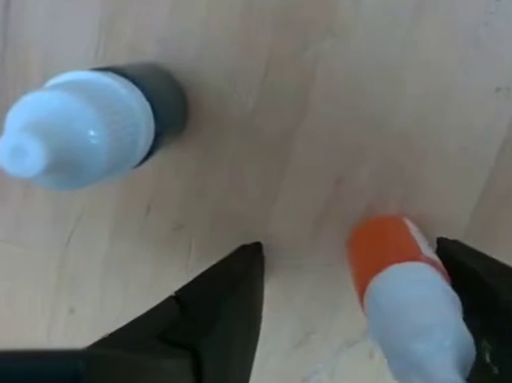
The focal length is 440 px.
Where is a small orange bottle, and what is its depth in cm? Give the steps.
Position in the image: (389, 264)
Endpoints: (369, 330), (458, 301)
Span in pixels = √((458 − 369)² + (330 − 301)²) = 94 px
Real span ≈ 1.6 cm
Depth = focal length × real span ÷ span in pixels = 440 × 1.6 ÷ 94 = 7.5 cm
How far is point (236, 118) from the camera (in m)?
0.095
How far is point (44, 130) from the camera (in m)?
0.056
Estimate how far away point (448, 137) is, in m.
0.097
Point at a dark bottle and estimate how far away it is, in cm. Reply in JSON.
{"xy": [93, 131], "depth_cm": 6.1}
